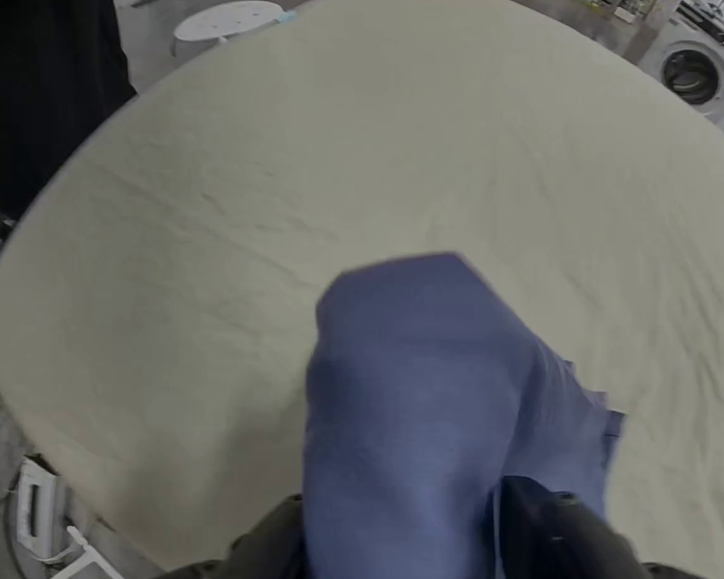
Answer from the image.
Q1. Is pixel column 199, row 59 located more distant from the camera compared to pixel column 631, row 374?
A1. yes

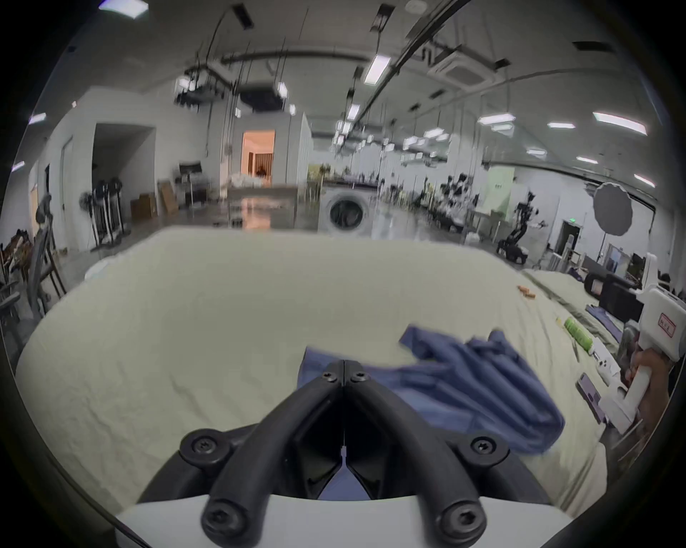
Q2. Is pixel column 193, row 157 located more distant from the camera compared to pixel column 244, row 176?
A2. yes

